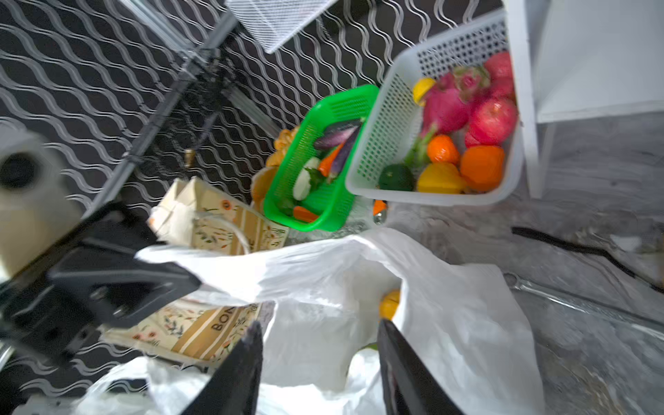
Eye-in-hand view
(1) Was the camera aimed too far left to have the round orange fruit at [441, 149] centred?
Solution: yes
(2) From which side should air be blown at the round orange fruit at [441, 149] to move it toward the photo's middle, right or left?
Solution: right
